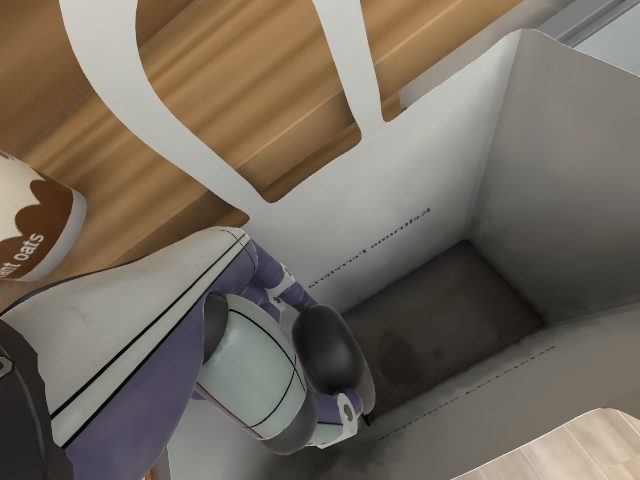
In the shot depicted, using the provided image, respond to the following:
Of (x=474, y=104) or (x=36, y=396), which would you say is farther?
(x=474, y=104)

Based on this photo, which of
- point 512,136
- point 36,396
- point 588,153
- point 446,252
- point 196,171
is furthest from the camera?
point 446,252

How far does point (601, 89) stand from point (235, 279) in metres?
0.185

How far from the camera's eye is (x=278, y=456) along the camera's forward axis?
18.5 centimetres

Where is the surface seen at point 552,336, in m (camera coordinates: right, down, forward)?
(0.205, 0.085, 0.232)

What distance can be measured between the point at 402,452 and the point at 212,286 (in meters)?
0.140

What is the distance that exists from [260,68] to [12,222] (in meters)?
0.174

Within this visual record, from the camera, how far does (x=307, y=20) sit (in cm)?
17.2

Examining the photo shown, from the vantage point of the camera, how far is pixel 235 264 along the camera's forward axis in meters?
0.101

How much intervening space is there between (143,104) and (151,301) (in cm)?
7.3

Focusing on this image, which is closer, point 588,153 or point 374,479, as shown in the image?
point 374,479

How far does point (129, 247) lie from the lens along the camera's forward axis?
0.156 meters

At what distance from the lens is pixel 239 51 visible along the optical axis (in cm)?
19.2

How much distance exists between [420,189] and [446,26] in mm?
112

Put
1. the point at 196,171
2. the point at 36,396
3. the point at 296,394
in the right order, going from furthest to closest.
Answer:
the point at 196,171 → the point at 296,394 → the point at 36,396

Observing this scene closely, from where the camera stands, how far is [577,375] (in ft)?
0.370

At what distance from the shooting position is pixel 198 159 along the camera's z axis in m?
0.117

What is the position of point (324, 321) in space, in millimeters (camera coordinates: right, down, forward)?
(3, 47, 152)

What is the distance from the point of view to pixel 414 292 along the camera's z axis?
15.31 inches

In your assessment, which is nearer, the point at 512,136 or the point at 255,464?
the point at 255,464

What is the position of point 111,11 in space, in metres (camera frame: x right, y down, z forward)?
(-0.058, -0.063, 0.073)

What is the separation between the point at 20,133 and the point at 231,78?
28.8cm

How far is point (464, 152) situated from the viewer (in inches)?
8.16
